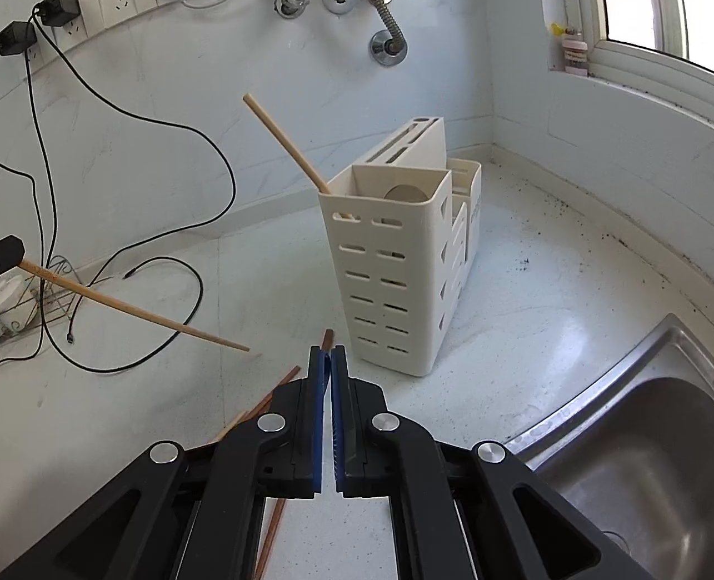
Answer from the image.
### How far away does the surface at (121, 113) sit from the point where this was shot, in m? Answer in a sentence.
Its depth is about 0.37 metres.

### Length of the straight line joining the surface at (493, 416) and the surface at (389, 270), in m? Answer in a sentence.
My estimate is 0.15 metres.

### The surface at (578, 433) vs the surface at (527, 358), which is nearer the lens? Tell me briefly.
The surface at (578, 433).

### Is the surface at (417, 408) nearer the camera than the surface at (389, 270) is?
no

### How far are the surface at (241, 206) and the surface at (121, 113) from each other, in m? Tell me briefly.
Approximately 0.26 metres.

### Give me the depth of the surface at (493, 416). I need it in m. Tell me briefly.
Roughly 0.26 metres.

